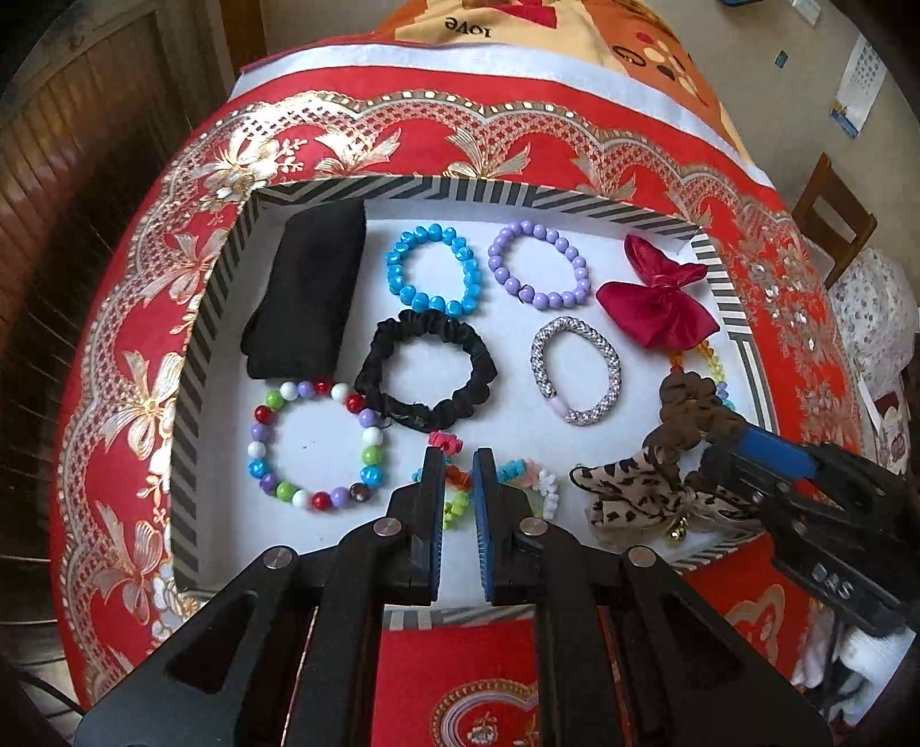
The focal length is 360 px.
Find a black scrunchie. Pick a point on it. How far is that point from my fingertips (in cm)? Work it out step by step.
Where the fingertips would meet: pixel (454, 469), depth ≈ 13.1 cm
Black scrunchie: pixel (417, 416), depth ≈ 16.0 cm
Ahead = object depth − fingertip depth = 16.0 − 13.1 = 2.9 cm
Right of the fingertips ≈ -1.7 cm
Down from the fingertips ≈ -1.7 cm
Total distance = √(ahead² + right² + down²) = √(2.9² + (-1.7)² + (-1.7)²) = 3.8 cm
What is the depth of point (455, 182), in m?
0.191
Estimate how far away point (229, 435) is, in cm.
14.8
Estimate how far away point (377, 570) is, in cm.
6.6
